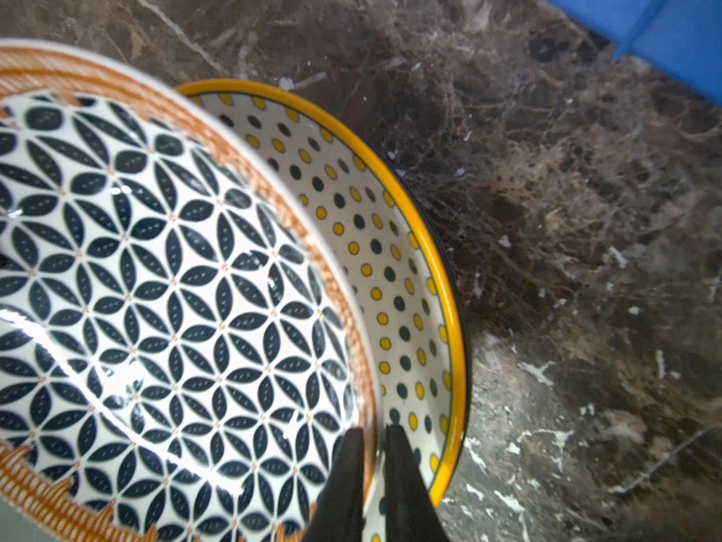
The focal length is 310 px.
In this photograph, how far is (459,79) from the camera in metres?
0.127

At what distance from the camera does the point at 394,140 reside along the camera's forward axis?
14.2 cm

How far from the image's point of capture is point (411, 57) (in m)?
0.133

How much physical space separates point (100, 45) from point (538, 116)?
0.278 m

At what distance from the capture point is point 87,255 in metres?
0.143

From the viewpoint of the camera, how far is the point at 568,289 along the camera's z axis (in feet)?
0.398

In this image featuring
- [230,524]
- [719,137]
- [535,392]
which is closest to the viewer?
[719,137]

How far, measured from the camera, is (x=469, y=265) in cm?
13.6

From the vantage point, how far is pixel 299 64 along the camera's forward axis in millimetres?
156

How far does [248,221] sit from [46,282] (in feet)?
0.357

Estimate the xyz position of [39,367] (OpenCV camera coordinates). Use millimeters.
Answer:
(-160, 45, 163)

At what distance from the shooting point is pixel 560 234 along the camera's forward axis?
0.393 ft

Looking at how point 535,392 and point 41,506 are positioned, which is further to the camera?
point 41,506

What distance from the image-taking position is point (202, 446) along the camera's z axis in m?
0.161

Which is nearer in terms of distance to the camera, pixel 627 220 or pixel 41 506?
pixel 627 220

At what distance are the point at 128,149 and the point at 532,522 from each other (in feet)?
0.729

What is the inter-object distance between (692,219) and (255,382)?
0.590 feet

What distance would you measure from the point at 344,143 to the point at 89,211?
0.366ft

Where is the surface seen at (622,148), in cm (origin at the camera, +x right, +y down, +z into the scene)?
(9.5, -4.1, 10.8)

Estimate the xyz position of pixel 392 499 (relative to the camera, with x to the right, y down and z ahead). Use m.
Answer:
(0.007, 0.046, 0.068)

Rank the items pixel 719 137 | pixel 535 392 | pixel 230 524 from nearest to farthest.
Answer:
pixel 719 137, pixel 535 392, pixel 230 524

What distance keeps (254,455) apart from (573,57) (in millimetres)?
206

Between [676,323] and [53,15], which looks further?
[53,15]
